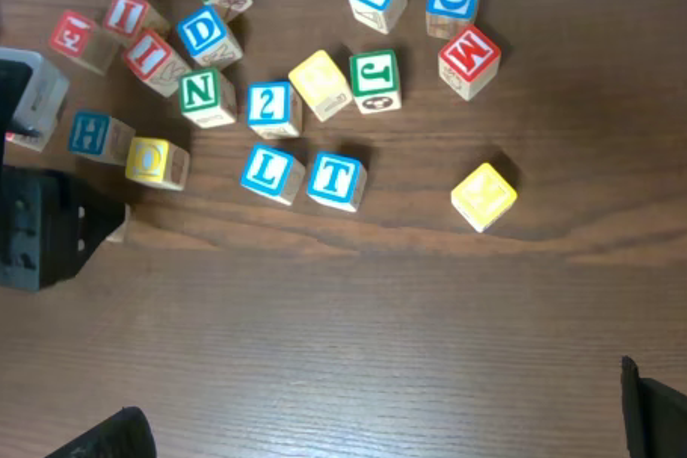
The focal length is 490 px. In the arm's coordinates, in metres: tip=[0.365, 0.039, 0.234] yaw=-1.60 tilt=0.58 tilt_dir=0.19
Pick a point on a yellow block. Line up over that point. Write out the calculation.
Yellow block: pixel (483, 195)
Where the gripper would land: (425, 356)
Gap right in the image ≈ 0.038 m
Gap up in the image ≈ 0.101 m
Image right, in the arm's axes = (cos(yaw), sin(yaw)) = (cos(-1.60), sin(-1.60)) = (-0.029, -1.000)
Image up, in the arm's axes = (-sin(yaw), cos(yaw)) = (1.000, -0.029)
Move = gap right × image right + gap up × image up = 0.038 × (-0.029, -1.000) + 0.101 × (1.000, -0.029) = (0.100, -0.041) m
New position = tip + move = (0.365, 0.039) + (0.100, -0.041) = (0.465, -0.002) m
Distance to move = √(0.100² + (-0.041)²) = 0.108 m
Lined up to begin with (within 0.02 m)? 0.108 ≥ 0.02, so no
